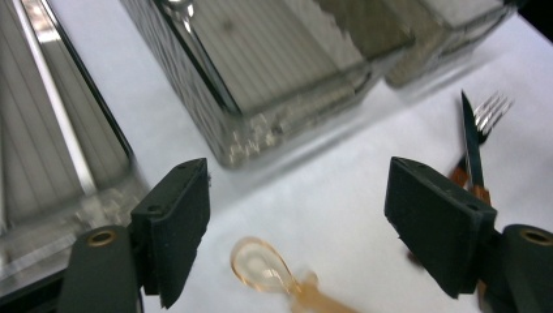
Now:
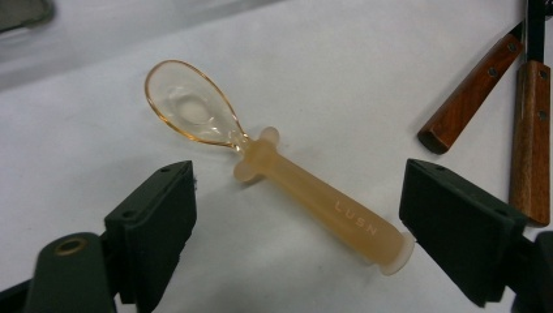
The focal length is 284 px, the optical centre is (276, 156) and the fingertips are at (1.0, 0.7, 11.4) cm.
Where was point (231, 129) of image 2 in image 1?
[287, 280]
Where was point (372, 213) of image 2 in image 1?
out of view
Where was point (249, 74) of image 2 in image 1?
[289, 229]
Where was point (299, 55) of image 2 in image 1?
[319, 207]
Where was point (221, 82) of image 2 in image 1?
[272, 241]
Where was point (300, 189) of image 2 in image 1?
out of view
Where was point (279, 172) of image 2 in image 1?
[323, 306]
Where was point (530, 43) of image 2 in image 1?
[472, 174]
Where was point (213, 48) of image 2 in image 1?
[262, 213]
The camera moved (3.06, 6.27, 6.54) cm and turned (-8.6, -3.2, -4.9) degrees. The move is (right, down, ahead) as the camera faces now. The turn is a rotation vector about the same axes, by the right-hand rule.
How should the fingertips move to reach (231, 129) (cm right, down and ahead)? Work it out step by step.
Match in image 1: (287, 280)
Lens distortion: small
With the camera's turn undone = (287, 280) rotated by (8.6, 3.2, 4.9) degrees = (294, 233)
Parallax in y = 233 − 129 = 104 px
Pixels from centre = 233 − 156 = 77 px
Depth = (focal length × move down − pixels from centre × move ahead) / parallax = (284 × 6.27 − 77 × 6.54) / 104 = (1780.68 − 503.58) / 104 = 1277.1 / 104 = 12.3 cm
Right of the camera = (x − centre x) × depth / focal length = (231 − 276) × 12.3 / 284 = -1.9 cm
Down from the camera = (y − centre y) × depth / focal length = (129 − 156) × 12.3 / 284 = -1.2 cm
From the fingertips = (right, down, depth) − fingertips = (-1.9, -1.2, 12.3) − (1.0, 0.7, 11.4) = (-2.9, -1.9, 0.9) cm
Between the fingers? maybe
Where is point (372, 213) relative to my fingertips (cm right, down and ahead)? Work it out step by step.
Match in image 1: out of view, so can't triangulate
Estimated depth ≈ 12.2 cm
Right of the camera = (x − centre x) × depth / focal length = (372 − 276) × 12.2 / 284 = 4.1 cm
Down from the camera = (y − centre y) × depth / focal length = (213 − 156) × 12.2 / 284 = 2.4 cm
From the fingertips = (right, down, depth) − fingertips = (4.1, 2.4, 12.2) − (1.0, 0.7, 11.4) = (3.1, 1.7, 0.8) cm
Between the fingers? no
